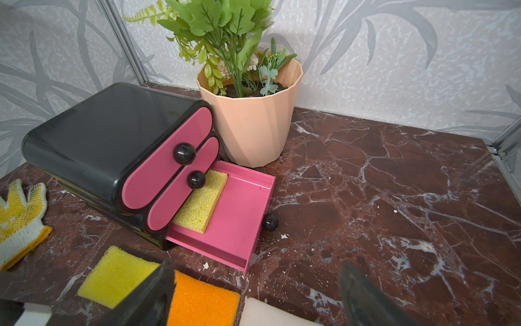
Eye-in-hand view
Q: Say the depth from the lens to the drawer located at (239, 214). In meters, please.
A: It's about 0.350 m away.
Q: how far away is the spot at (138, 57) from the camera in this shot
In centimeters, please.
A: Its depth is about 73.7 cm.
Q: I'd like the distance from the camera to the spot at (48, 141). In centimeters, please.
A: Looks like 23.9 cm.
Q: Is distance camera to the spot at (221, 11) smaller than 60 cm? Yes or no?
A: Yes.
